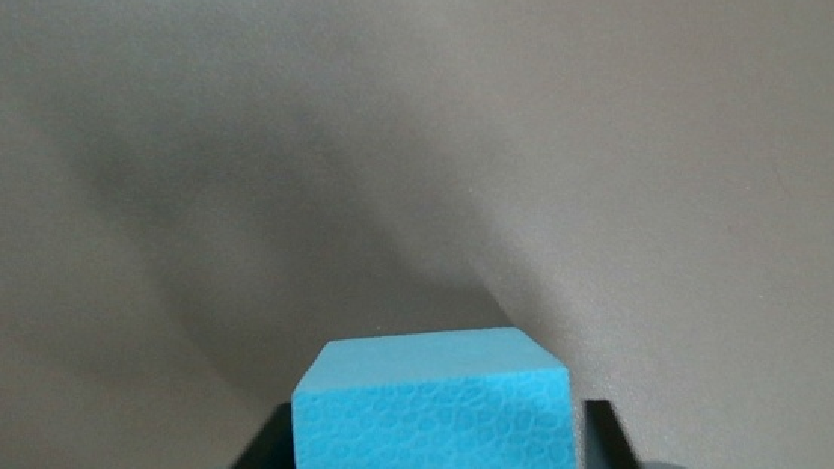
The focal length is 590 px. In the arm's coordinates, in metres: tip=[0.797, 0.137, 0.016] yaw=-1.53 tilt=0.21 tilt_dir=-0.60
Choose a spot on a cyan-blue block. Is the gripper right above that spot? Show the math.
Cyan-blue block: pixel (435, 453)
Going straight down, the gripper lands at: (447, 418)
Gap right in the picture ≈ -0.005 m
Gap up in the picture ≈ 0.005 m (measured in the arm's xy plane; from this camera angle, the point appears below the landing spot)
Picture right, in the arm's axes = (cos(yaw), sin(yaw)) = (cos(-1.53), sin(-1.53)) = (0.041, -0.999)
Picture up, in the arm's axes = (-sin(yaw), cos(yaw)) = (0.999, 0.041)
Move = gap right * picture right + gap up * picture up = -0.005 * (0.041, -0.999) + 0.005 * (0.999, 0.041) = (0.005, 0.005) m
Target = tip + move = (0.797, 0.137) + (0.005, 0.005) = (0.802, 0.142) m
Length of the move = sqrt(0.005^2 + 0.005^2) = 0.007 m
Lined up (within 0.02 m)? 0.007 < 0.02, so yes
